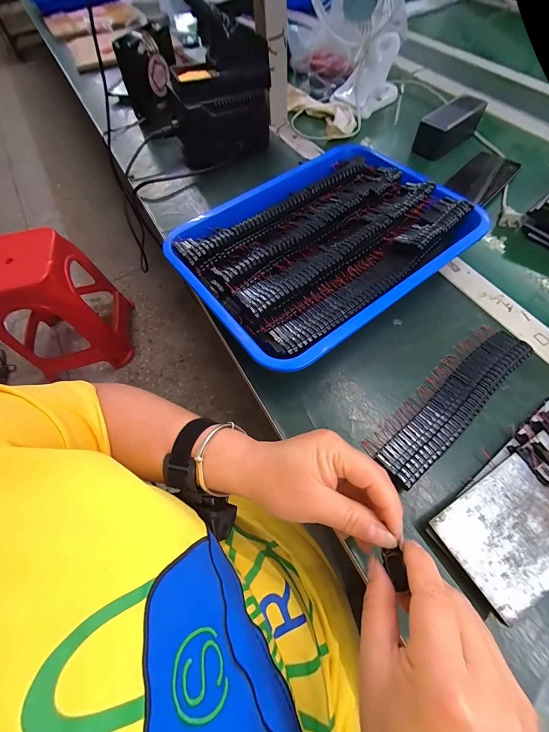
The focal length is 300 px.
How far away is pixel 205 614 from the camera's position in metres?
0.184

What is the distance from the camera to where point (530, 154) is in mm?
520

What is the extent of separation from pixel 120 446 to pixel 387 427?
25.9 centimetres

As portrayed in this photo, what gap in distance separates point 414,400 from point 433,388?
1.01 inches

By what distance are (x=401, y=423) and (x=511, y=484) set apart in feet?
0.328

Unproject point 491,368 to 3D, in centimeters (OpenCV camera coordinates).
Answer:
(22.9, 0.2, 31.3)

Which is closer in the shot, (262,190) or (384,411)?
(384,411)

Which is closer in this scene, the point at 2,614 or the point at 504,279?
the point at 2,614

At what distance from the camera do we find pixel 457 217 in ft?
1.213

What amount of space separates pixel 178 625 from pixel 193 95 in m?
0.633

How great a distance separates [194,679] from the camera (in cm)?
16.2

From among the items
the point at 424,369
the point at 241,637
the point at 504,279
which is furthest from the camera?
the point at 504,279

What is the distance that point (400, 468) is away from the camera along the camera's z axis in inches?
10.62

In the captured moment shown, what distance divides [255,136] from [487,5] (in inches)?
41.84

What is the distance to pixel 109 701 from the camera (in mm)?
141

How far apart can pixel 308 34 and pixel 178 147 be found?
367 mm

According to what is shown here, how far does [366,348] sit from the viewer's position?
1.132ft

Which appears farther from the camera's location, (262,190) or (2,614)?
(262,190)

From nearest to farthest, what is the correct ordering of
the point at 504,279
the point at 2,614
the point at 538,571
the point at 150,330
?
1. the point at 2,614
2. the point at 538,571
3. the point at 504,279
4. the point at 150,330

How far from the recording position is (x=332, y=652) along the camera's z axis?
0.273 m

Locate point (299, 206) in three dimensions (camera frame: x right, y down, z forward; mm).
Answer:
(35, -221, 410)

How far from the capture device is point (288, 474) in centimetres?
20.7

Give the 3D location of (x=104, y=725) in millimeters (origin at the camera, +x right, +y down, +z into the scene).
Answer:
(-78, 165, 136)
